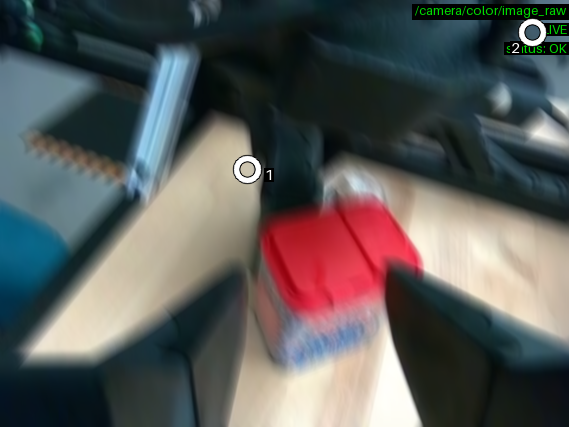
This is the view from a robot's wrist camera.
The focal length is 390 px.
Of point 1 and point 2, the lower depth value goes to point 1.
